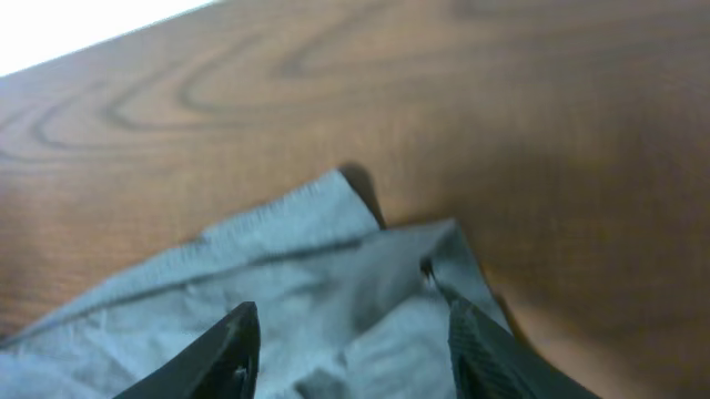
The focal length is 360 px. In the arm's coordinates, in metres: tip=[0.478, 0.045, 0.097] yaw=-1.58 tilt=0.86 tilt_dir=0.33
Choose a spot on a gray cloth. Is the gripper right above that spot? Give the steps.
Gray cloth: pixel (302, 256)
Going straight down, the gripper lands at: (423, 333)
Gap right in the image ≈ -0.071 m
Gap up in the image ≈ 0.044 m
Image right, in the arm's axes = (cos(yaw), sin(yaw)) = (cos(-1.58), sin(-1.58)) = (-0.009, -1.000)
Image up, in the arm's axes = (-sin(yaw), cos(yaw)) = (1.000, -0.009)
Move = gap right · image right + gap up · image up = -0.071 · (-0.009, -1.000) + 0.044 · (1.000, -0.009) = (0.045, 0.071) m
Target = tip + move = (0.478, 0.045) + (0.045, 0.071) = (0.523, 0.116) m
Distance to move = √(0.045² + 0.071²) = 0.084 m
Lined up (within 0.02 m)? 0.084 ≥ 0.02, so no
